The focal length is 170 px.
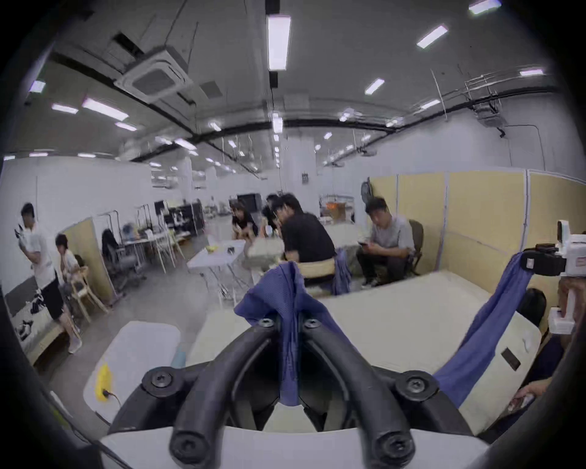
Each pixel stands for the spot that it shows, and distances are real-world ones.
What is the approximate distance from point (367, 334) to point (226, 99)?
771.8 centimetres

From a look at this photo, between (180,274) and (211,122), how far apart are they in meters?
5.649

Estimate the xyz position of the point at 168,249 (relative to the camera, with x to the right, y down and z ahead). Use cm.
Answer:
(-271.9, 31.5, 316.0)

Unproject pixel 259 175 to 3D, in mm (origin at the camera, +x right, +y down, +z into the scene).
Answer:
(-1511, -2656, 7336)

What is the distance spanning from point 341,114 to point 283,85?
254.0cm

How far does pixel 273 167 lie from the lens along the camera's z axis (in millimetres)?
7261

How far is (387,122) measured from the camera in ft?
19.329

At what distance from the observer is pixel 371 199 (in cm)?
145.9

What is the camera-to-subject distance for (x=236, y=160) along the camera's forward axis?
7.052 meters

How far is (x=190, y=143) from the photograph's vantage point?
4872 millimetres

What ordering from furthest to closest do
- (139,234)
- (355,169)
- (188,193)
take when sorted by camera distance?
(188,193) → (355,169) → (139,234)

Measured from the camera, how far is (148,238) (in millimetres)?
2536

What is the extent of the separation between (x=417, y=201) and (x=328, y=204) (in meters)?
4.945

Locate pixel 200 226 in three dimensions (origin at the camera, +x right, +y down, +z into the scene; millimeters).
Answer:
(-3688, -350, 6297)

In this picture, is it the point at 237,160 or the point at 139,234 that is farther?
the point at 237,160

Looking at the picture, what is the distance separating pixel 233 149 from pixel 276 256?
6.859 m

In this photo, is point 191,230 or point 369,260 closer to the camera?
point 369,260

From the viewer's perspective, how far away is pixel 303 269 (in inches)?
45.44

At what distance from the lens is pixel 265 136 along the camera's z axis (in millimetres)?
6764

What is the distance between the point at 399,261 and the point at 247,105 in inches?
295.27

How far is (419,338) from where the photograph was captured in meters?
0.622

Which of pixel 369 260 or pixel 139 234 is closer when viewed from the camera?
pixel 369 260

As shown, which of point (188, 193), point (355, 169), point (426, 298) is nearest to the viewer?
point (426, 298)
